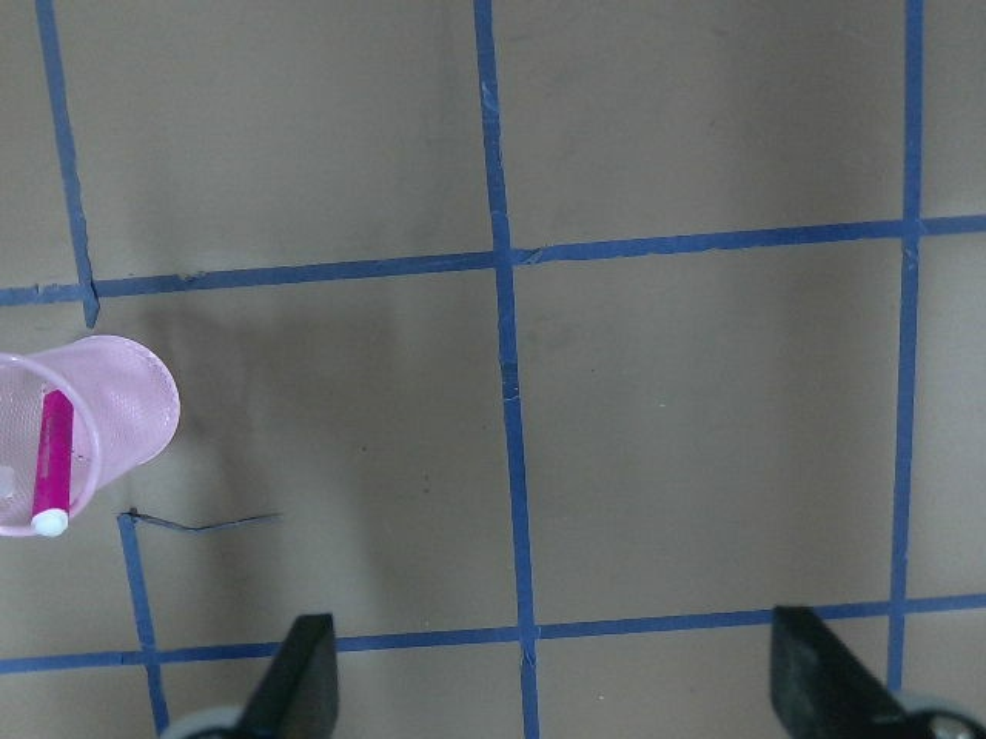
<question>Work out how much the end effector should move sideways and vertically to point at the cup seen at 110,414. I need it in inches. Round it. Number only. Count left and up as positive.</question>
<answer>[8, 1]</answer>
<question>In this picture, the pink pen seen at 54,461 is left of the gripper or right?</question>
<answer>left</answer>
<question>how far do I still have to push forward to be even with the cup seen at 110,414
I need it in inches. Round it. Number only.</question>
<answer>8</answer>
